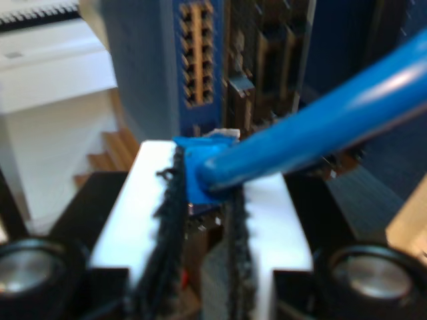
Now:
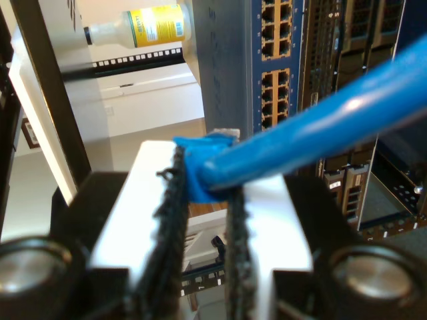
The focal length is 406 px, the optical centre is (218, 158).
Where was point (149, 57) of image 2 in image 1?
[41, 15]
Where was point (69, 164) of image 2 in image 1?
out of view
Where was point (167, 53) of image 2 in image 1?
[61, 11]
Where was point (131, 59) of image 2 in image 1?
[20, 19]
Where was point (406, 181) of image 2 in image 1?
hidden
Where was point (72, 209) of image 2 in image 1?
on the gripper
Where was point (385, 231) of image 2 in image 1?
hidden
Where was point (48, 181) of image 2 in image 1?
out of view
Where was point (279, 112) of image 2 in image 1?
[203, 58]
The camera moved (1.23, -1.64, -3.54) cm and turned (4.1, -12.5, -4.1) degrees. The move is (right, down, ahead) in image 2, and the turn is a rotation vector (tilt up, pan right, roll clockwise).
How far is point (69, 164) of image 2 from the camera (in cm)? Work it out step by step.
Same point in image 1: out of view, so can't triangulate
Estimated depth: about 34.6 cm
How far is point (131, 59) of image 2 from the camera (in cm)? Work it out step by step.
Same point in image 1: (20, 19)
Lens distortion: small
Without the rotation = (20, 19) rotated by (-4.1, 12.5, 4.1) degrees = (132, 50)
Parallax in y = 50 - 59 = -9 px, too small to triangulate
Estimated depth: about 114.6 cm
